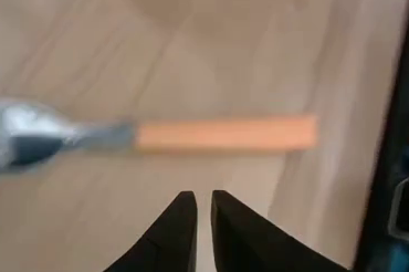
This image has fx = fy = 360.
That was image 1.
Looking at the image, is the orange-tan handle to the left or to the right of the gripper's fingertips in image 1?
right
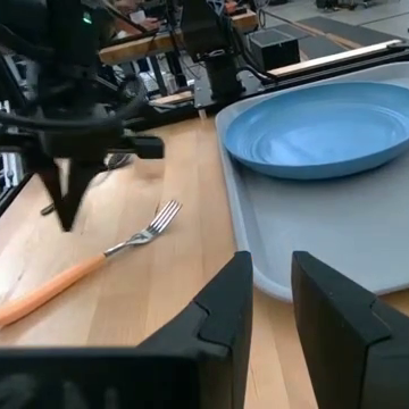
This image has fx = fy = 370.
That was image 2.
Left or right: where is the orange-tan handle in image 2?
left
